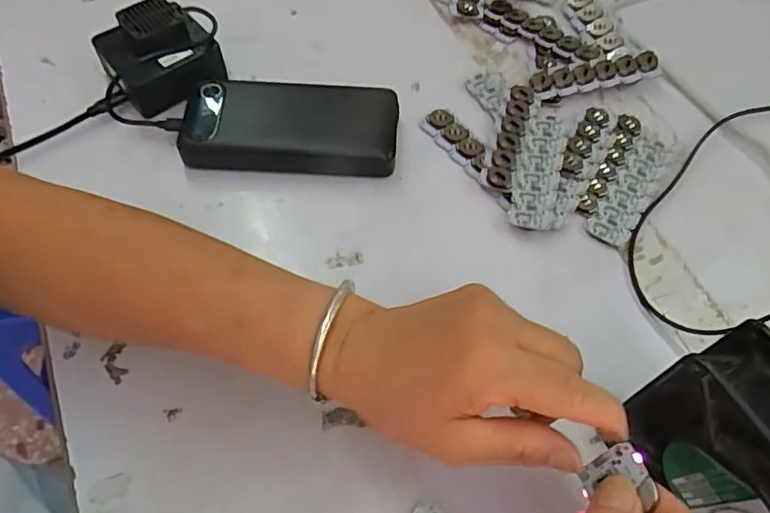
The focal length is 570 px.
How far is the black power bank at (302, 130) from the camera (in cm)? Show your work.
Edge pixels: (180, 124), (397, 136)
Physical size ≈ 16.3 cm
Size in pixels = √((397 - 180)² + (136 - 124)²) = 217 px
Depth = focal length · physical size / size in pixels = 570 · 16.3 / 217 = 42.8 cm
